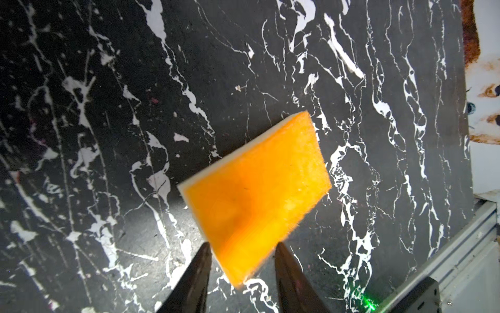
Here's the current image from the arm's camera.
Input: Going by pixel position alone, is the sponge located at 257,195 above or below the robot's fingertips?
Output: above
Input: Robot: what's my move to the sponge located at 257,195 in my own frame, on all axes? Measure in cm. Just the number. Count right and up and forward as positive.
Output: (+0.9, +0.7, +3.5)
